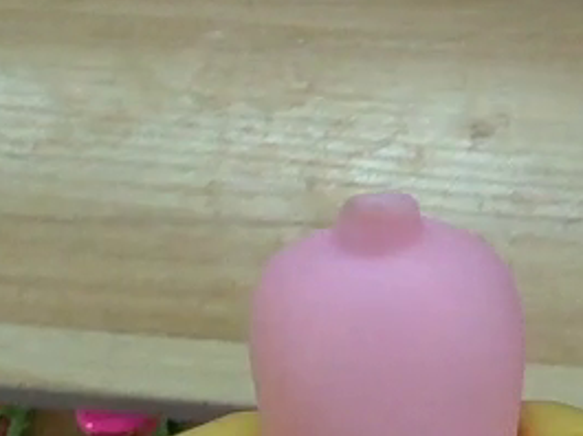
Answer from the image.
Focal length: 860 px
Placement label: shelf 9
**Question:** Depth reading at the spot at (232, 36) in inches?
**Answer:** 6.7

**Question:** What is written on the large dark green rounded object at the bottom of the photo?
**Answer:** The object is pink, and no writing is visible on it.

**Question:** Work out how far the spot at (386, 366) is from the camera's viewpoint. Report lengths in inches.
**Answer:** 2.8

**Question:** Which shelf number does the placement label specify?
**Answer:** Shelf 9

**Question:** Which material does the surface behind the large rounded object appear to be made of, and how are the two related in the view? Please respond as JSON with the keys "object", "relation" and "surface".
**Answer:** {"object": "large rounded object", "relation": "in front of", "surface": "wood"}

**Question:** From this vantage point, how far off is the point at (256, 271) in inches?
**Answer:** 5.7

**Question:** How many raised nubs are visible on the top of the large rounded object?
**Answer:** There is one raised nub visible.

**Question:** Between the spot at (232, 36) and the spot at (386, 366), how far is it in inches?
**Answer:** 4.4

